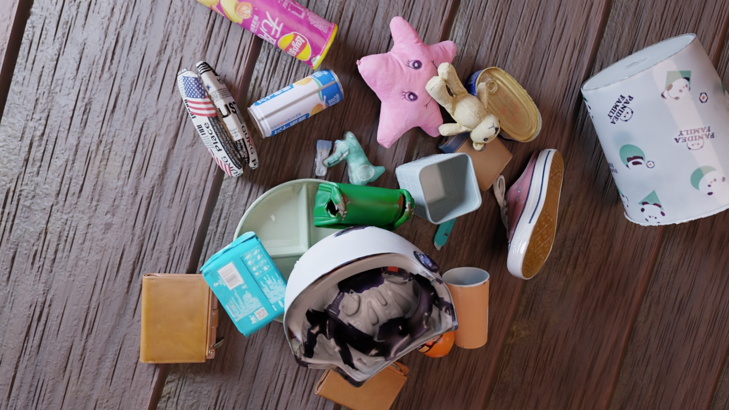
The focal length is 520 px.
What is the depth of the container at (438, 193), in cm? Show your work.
Edge pixels: (399, 187), (472, 162)
True span ≈ 12.1 cm
Span in the image = √((472 - 399)² + (187 - 162)²) = 77 px
Distance from the camera = focal length × true span / span in the image = 520 × 12.1 / 77 = 81.7 cm
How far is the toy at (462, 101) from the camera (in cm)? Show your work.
Edge pixels: (448, 63), (478, 151)
True span ≈ 14.2 cm
Span in the image = √((478 - 448)² + (151 - 63)²) = 93 px
Distance from the camera = focal length × true span / span in the image = 520 × 14.2 / 93 = 79.4 cm
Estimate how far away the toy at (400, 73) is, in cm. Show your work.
Edge pixels: (393, 17), (393, 143)
True span ≈ 19.3 cm
Span in the image = 143 - 17 = 126 px
Distance from the camera = focal length × true span / span in the image = 520 × 19.3 / 126 = 79.7 cm
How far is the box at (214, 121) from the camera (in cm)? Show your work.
Edge pixels: (186, 68), (240, 175)
True span ≈ 16.6 cm
Span in the image = √((240 - 186)² + (175 - 68)²) = 120 px
Distance from the camera = focal length × true span / span in the image = 520 × 16.6 / 120 = 71.9 cm
